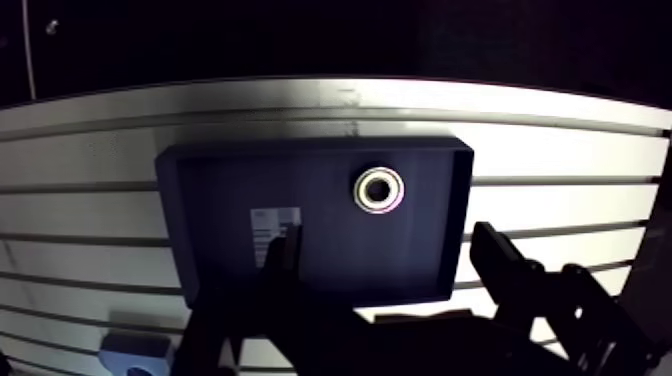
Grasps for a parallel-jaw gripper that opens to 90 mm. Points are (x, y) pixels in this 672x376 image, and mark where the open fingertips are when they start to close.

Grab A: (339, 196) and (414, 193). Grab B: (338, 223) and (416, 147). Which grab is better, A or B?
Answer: A

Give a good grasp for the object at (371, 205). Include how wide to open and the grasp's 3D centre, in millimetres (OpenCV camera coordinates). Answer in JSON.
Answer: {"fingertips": [[341, 202], [412, 170]], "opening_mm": 55, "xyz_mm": [39, -4, 268]}

